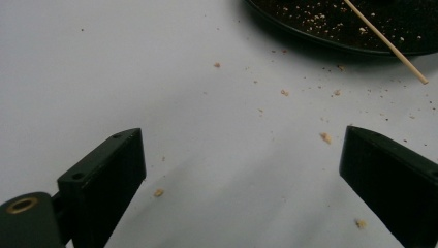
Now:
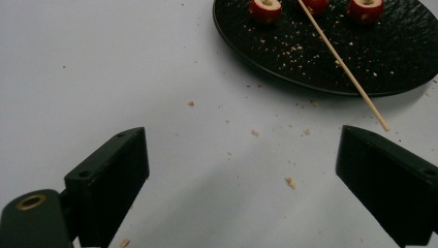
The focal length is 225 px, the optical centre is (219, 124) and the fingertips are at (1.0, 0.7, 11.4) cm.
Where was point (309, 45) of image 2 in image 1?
[331, 15]
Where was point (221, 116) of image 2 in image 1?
[249, 77]
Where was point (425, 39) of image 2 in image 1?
out of view
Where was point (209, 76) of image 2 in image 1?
[232, 42]
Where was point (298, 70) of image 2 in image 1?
[324, 34]
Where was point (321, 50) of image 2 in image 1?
[344, 19]
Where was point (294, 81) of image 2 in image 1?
[325, 39]
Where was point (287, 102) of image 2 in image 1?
[314, 66]
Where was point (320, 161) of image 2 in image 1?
[353, 119]
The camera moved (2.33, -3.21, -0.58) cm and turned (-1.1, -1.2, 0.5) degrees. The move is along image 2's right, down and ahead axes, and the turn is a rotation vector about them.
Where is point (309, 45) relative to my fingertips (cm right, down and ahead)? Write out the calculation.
In image 1: (331, 15)
Lens distortion: small
Without the rotation = (331, 15) rotated by (1.1, 1.2, -0.5) degrees = (337, 7)
Shift in y = 7 − 45 = -38 px
Pixels from centre = 7 − 124 = -117 px
Depth = (focal length × move down − pixels from centre × move ahead) / shift = (225 × (-3.21) − (-117) × (-0.58)) / (-38) = (-722.25 − 67.86) / (-38) = -790.11 / (-38) = 20.8 cm
Right of the camera = (x − centre x) × depth / focal length = (309 − 219) × 20.8 / 225 = 8.3 cm
Down from the camera = (y − centre y) × depth / focal length = (45 − 124) × 20.8 / 225 = -7.3 cm
Offset = (right, down, depth) − fingertips = (8.3, -7.3, 20.8) − (1.0, 0.7, 11.4) = (7.3, -8.0, 9.4) cm
Between the fingers? no
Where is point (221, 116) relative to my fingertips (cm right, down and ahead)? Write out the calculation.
In image 1: (249, 77)
Lens distortion: small
Without the rotation = (249, 77) rotated by (1.1, 1.2, -0.5) degrees = (254, 72)
Shift in y = 72 − 116 = -44 px
Pixels from centre = 72 − 124 = -52 px
Depth = (focal length × move down − pixels from centre × move ahead) / shift = (225 × (-3.21) − (-52) × (-0.58)) / (-44) = (-722.25 − 30.16) / (-44) = -752.41 / (-44) = 17.1 cm
Right of the camera = (x − centre x) × depth / focal length = (221 − 219) × 17.1 / 225 = 0.2 cm
Down from the camera = (y − centre y) × depth / focal length = (116 − 124) × 17.1 / 225 = -0.6 cm
Offset = (right, down, depth) − fingertips = (0.2, -0.6, 17.1) − (1.0, 0.7, 11.4) = (-0.8, -1.3, 5.7) cm
Between the fingers? no
